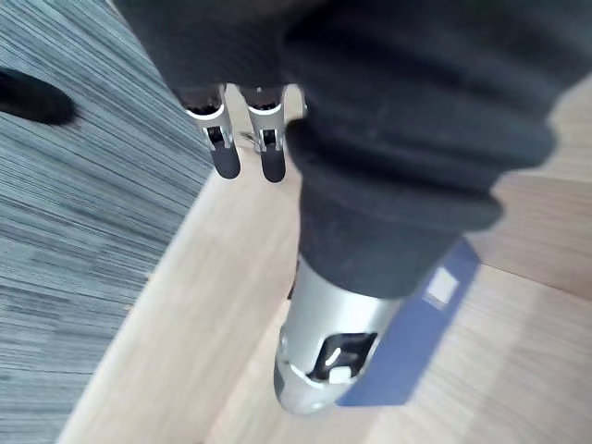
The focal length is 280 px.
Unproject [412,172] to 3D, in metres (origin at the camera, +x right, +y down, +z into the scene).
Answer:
(0.016, -0.008, 0.040)

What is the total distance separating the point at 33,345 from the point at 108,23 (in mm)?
616

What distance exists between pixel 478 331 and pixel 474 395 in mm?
103

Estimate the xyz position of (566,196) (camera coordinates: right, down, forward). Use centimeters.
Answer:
(20.2, -2.5, 21.6)

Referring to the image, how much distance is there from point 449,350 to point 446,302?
110 mm

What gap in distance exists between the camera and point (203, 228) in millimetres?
623

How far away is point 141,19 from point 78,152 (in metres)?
0.61

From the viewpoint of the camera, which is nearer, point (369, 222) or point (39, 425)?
point (369, 222)

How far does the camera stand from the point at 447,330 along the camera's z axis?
521mm

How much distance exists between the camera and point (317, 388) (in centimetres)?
6.4

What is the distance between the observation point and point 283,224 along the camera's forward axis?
0.74m

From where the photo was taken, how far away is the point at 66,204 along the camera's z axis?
0.52 meters

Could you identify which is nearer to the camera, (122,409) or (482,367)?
(482,367)

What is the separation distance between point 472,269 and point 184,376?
68.2cm

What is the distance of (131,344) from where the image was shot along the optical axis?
0.60m

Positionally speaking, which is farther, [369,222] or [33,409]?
[33,409]

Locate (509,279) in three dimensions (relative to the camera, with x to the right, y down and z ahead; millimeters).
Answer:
(364, 89, 500)

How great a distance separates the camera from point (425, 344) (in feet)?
1.56

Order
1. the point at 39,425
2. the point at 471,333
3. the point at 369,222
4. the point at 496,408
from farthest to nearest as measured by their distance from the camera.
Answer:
the point at 39,425 > the point at 471,333 > the point at 496,408 > the point at 369,222

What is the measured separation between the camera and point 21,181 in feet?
1.55

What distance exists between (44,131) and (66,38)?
159 mm

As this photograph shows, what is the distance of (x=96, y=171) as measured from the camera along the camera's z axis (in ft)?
1.75

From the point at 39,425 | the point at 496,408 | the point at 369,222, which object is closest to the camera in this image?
the point at 369,222
